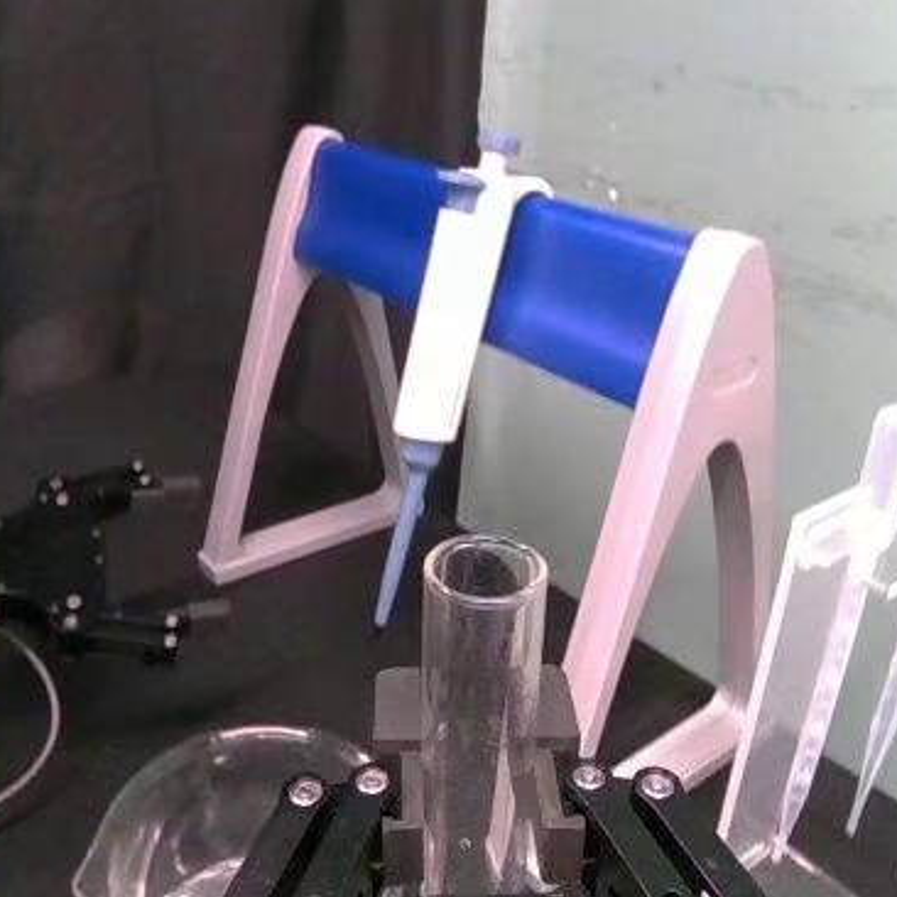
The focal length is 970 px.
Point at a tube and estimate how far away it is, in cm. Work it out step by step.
Pixel: (484, 613)
Endpoints: (423, 714), (535, 718)
Size in pixels = sqrt((535 - 423)^2 + (718 - 714)^2) = 112 px
Physical size ≈ 1.7 cm
Distance from the camera = focal length * physical size / size in pixels = 970 * 1.7 / 112 = 14.7 cm
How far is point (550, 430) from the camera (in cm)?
101.0
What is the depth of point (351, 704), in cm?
52.8
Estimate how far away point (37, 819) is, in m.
0.440
